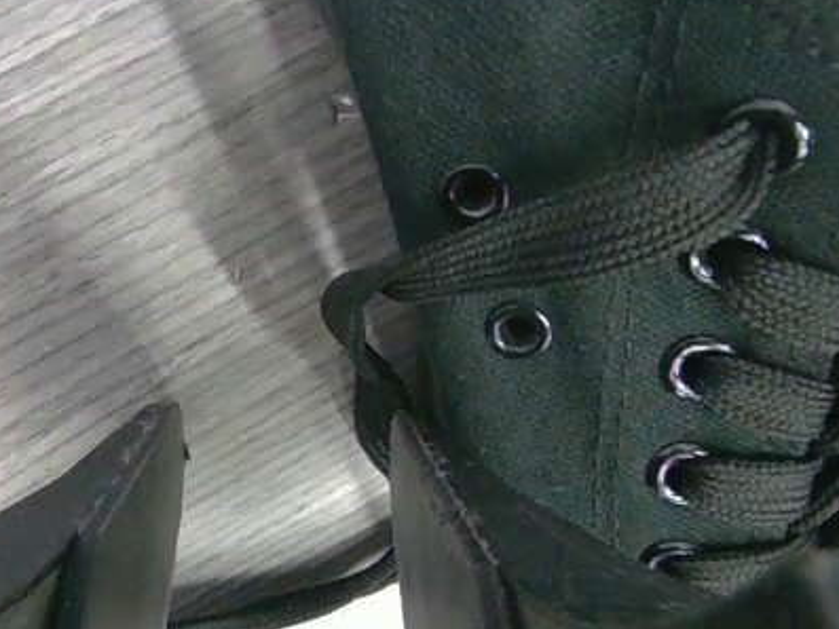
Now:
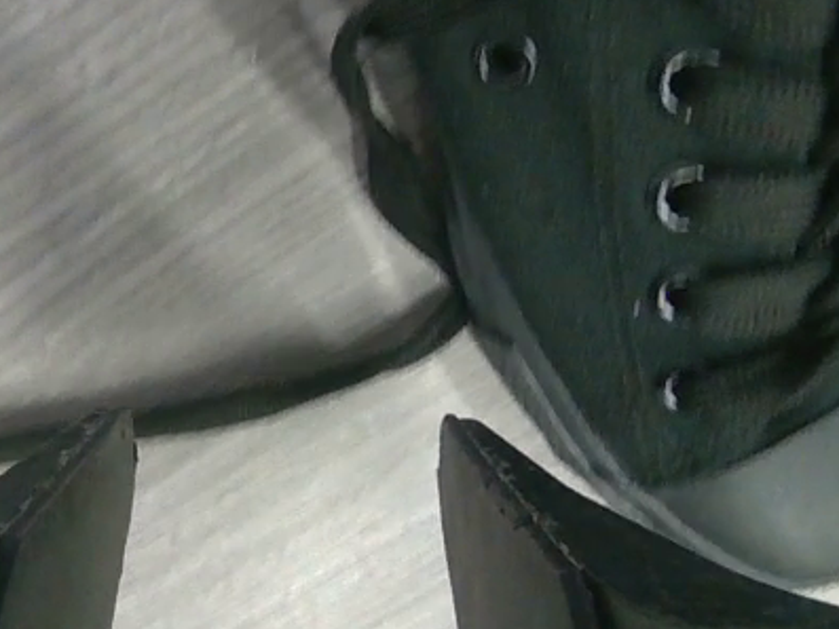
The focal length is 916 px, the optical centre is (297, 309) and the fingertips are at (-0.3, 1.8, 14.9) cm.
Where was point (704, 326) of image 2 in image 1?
[695, 586]
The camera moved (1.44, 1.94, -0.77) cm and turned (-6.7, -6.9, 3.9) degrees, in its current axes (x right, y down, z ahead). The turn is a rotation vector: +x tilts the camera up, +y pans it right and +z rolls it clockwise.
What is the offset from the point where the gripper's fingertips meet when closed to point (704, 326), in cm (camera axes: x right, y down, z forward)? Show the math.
Same point in image 1: (695, 586)
Lens distortion: small
Corrected for the turn = (695, 586) rotated by (6.7, 6.9, -3.9) degrees = (836, 454)
Shift in x = 836 - 704 = 132 px
Pixels from centre = 836 - 297 = 539 px
Depth = (focal length · move right - pixels from centre · move ahead) / shift = (916 · 1.44 - 539 · (-0.77)) / 132 = (1319.04 - (-415.03)) / 132 = 1734.07 / 132 = 13.1 cm
Right of the camera = (x - centre x) · depth / focal length = (704 - 297) · 13.1 / 916 = 5.8 cm
Down from the camera = (y - centre y) · depth / focal length = (326 - 309) · 13.1 / 916 = 0.2 cm
From the fingertips = (right, down, depth) - fingertips = (5.8, 0.2, 13.1) - (-0.3, 1.8, 14.9) = (6.1, -1.6, -1.8) cm
Between the fingers? no
